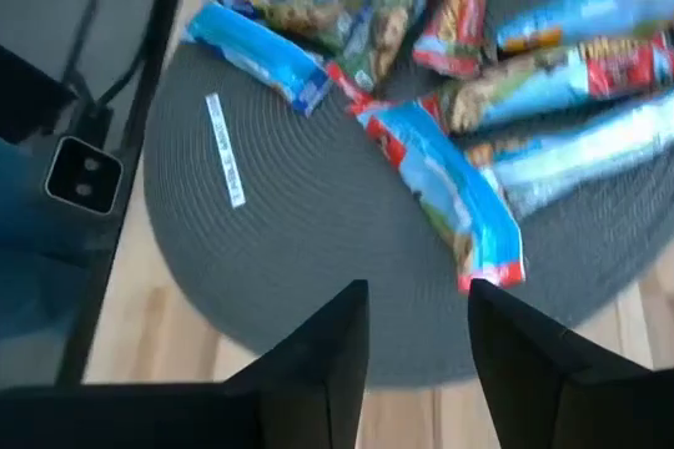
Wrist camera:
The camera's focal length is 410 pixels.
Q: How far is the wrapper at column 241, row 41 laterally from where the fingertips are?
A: Left 107 mm
